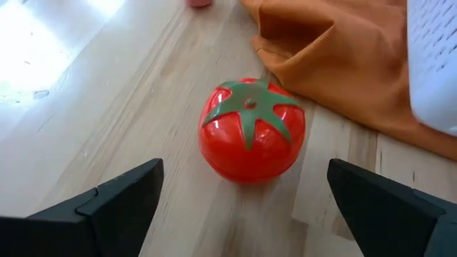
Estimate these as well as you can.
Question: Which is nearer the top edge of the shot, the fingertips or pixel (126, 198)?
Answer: The fingertips are closer to the top edge than pixel (126, 198).

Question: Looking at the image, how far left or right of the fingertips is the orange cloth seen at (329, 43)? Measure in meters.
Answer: Around 0.049 m to the right.

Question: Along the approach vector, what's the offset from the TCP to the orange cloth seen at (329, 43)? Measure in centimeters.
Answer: Still 5.0 cm.

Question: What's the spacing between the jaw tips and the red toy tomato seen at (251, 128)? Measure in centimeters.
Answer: Close to 2.3 cm.

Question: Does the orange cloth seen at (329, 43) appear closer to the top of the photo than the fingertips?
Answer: Yes.

